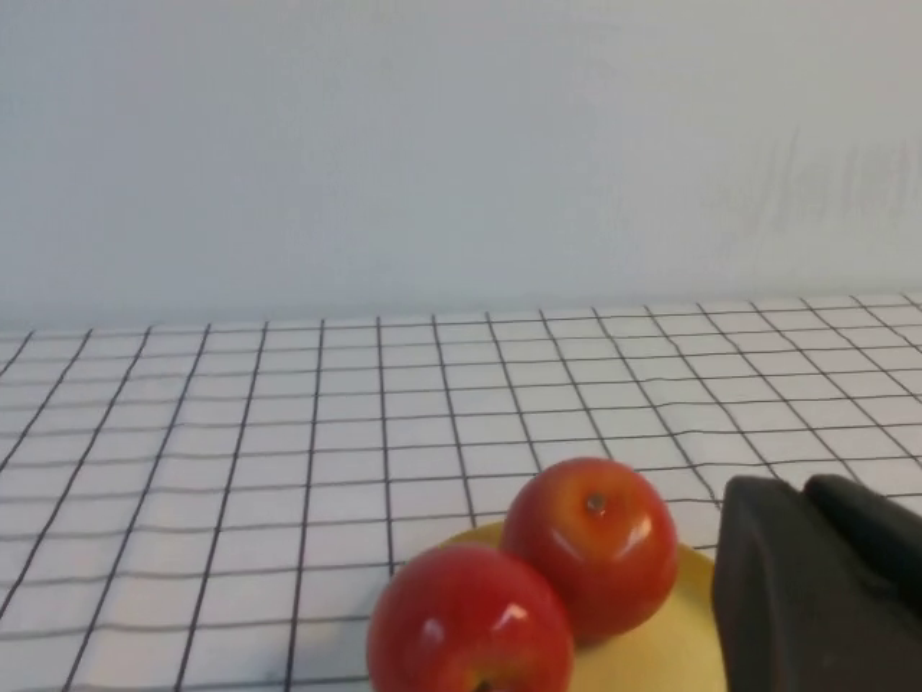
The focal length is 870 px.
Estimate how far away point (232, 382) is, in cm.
66.1
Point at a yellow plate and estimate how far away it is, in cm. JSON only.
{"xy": [670, 655], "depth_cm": 40.4}
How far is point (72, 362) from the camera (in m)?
0.696
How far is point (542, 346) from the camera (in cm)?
71.4
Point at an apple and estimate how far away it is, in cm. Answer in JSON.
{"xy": [466, 620], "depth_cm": 32.2}
